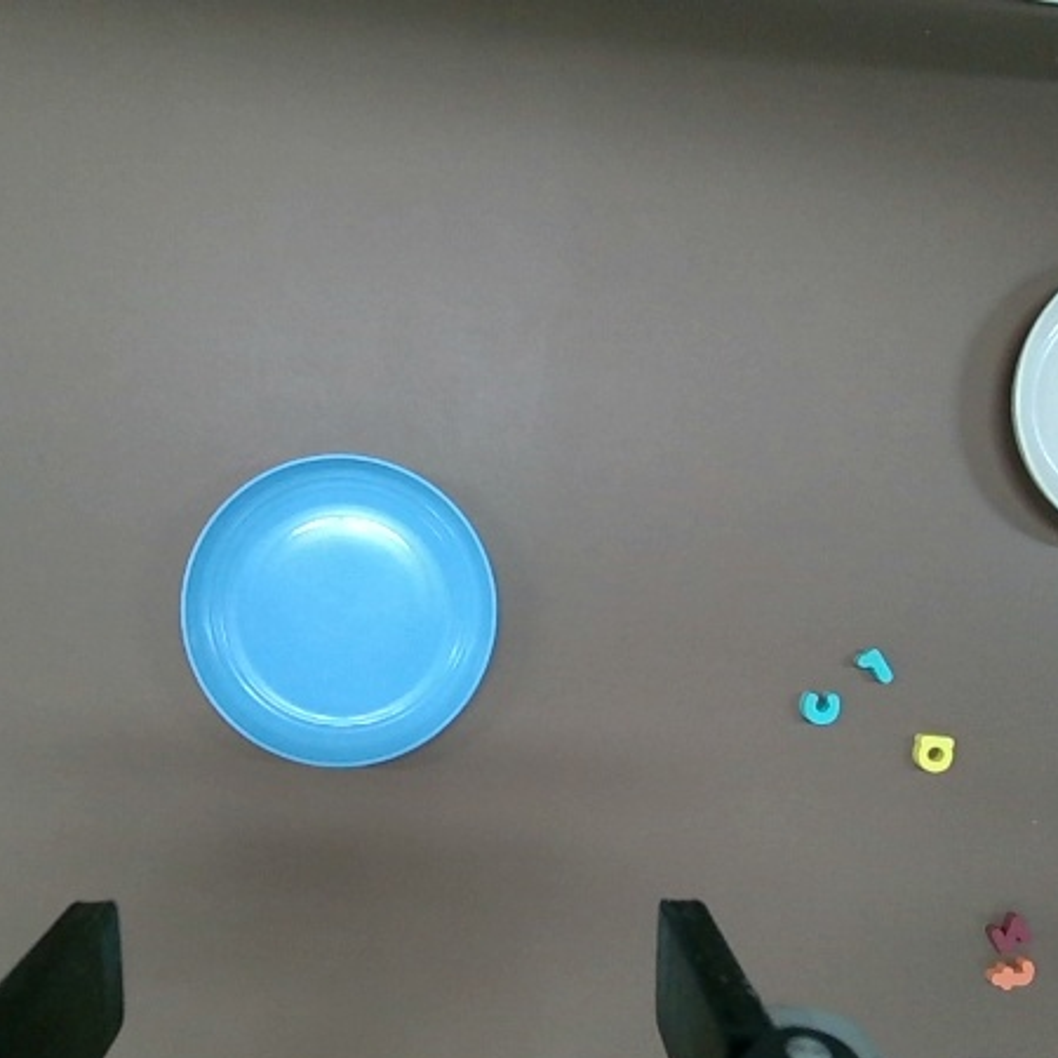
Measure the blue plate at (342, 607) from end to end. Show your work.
Actual span ~ 19.8 cm
Edges: (182, 611), (497, 611)
Apparent span = 497 - 182 = 315 px
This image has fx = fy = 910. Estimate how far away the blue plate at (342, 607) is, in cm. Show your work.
Depth = focal length * actual span / apparent span = 910 * 19.8 / 315 = 57.2 cm
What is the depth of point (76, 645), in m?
0.591
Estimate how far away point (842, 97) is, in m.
0.602
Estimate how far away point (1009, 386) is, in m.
0.616
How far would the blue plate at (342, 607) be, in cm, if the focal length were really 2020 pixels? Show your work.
Depth = focal length * actual span / apparent span = 2020 * 19.8 / 315 = 127.0 cm
